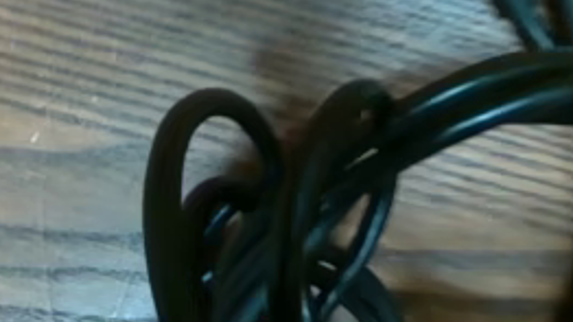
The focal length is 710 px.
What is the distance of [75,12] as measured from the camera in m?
0.151

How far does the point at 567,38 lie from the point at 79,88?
0.104m

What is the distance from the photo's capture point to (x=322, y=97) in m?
0.153

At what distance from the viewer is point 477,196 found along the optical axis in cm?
15.7

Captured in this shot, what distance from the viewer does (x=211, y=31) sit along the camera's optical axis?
151 mm

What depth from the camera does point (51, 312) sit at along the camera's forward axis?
166mm

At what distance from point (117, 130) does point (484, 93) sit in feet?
0.271

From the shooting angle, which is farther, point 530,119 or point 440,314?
point 440,314

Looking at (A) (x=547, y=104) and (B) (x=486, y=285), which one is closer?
(A) (x=547, y=104)

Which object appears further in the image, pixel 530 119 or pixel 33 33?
pixel 33 33

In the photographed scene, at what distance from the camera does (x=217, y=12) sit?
0.492 ft

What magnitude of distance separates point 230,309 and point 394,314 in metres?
0.035

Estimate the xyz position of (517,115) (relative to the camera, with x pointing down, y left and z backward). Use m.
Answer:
(-0.007, -0.035, -0.109)

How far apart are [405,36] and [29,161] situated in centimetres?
8.7

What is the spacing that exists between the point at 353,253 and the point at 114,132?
0.190ft

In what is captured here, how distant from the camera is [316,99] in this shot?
0.153 meters

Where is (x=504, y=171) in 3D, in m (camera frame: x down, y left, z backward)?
(0.002, -0.048, -0.155)

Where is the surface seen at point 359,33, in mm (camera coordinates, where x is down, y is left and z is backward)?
(-27, -16, -150)

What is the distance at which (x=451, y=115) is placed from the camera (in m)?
0.108

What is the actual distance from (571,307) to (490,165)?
39 millimetres

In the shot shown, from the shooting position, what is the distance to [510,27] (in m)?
0.149
